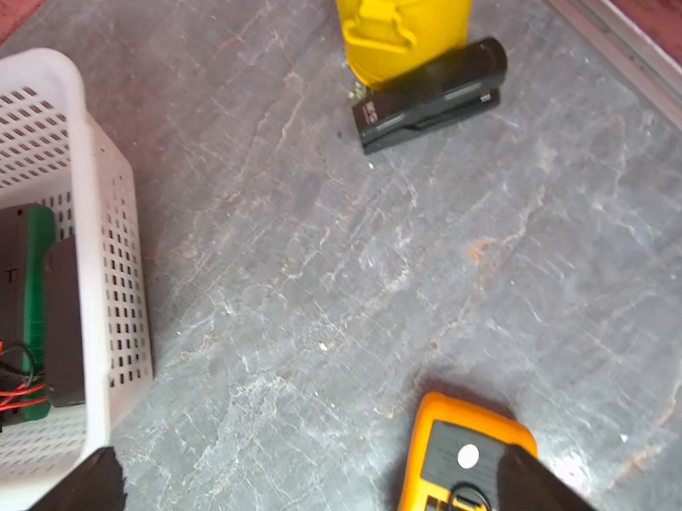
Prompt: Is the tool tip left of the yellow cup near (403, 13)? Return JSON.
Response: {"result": true}

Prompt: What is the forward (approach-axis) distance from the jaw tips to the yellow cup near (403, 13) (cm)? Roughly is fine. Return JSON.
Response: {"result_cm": 18}

